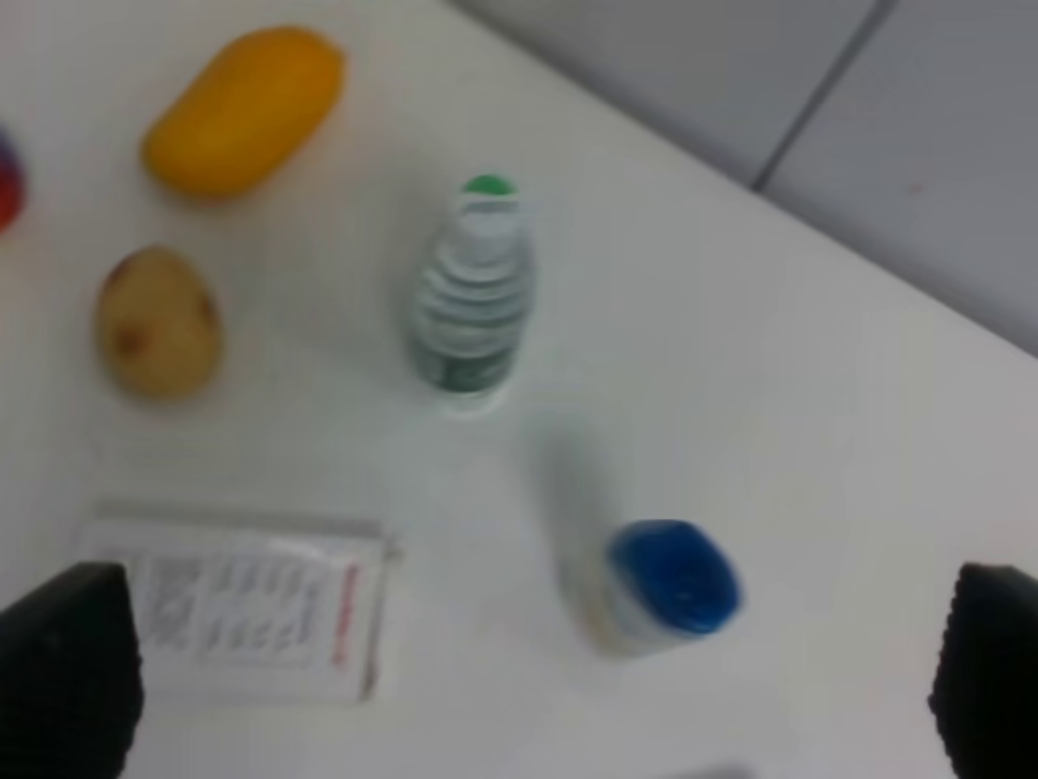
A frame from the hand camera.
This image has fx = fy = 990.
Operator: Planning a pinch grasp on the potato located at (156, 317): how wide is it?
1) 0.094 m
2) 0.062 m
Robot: 2
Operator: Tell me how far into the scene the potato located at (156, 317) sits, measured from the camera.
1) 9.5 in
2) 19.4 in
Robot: 2
